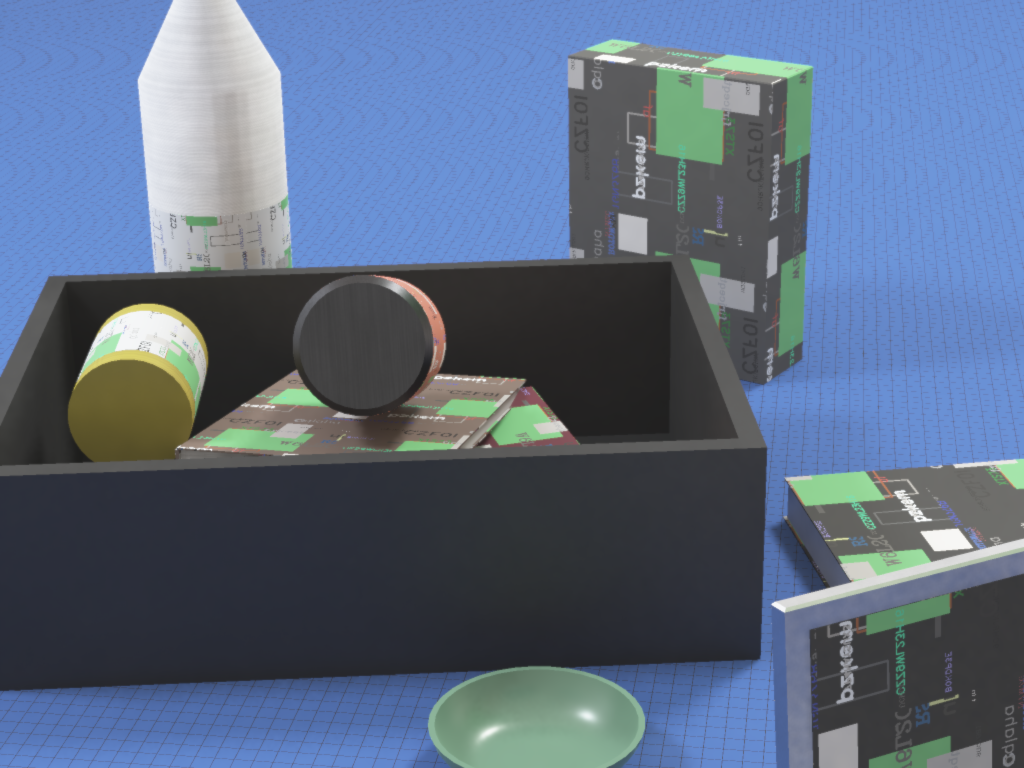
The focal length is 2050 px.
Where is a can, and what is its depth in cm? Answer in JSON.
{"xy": [368, 344], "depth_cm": 106.9}
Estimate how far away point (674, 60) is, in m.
1.390
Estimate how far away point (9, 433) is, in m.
1.081
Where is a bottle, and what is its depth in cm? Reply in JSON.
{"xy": [139, 386], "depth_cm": 108.0}
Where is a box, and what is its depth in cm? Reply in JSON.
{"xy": [699, 181], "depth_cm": 138.2}
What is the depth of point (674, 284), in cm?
127.0
